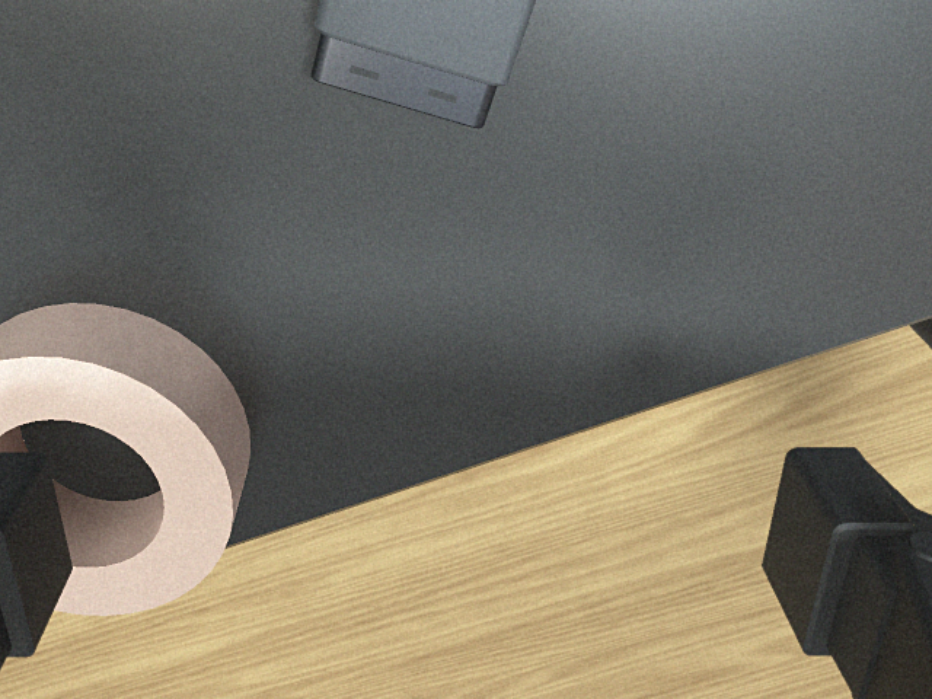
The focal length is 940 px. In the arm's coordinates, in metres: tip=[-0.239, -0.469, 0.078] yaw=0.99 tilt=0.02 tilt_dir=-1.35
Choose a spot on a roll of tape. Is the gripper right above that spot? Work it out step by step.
Roll of tape: at (124, 398)
Spot straight below the gripper: (416, 344)
Error right in the image ≈ -0.047 m
Error up in the image ≈ 0.000 m
Image right, in the arm's axes = (cos(yaw), sin(yaw)) = (cos(0.99), sin(0.99)) = (0.549, 0.836)
Image up, in the arm's axes = (-sin(yaw), cos(yaw)) = (-0.836, 0.549)
Move = error right × image right + error up × image up = -0.047 × (0.549, 0.836) + 0.000 × (-0.836, 0.549) = (-0.026, -0.039) m
Goal = tip + move = (-0.239, -0.469) + (-0.026, -0.039) = (-0.265, -0.508) m
Length of the move = √((-0.026)² + (-0.039)²) = 0.047 m
Lined up (within 0.02 m)? 0.047 ≥ 0.02, so no
